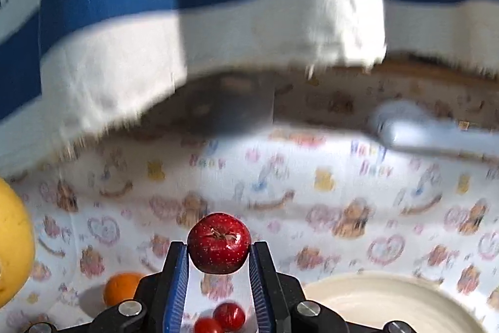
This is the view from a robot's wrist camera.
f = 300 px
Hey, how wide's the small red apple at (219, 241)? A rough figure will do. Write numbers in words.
twenty-five millimetres
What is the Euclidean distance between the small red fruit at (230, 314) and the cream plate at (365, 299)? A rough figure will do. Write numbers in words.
one hundred seventeen millimetres
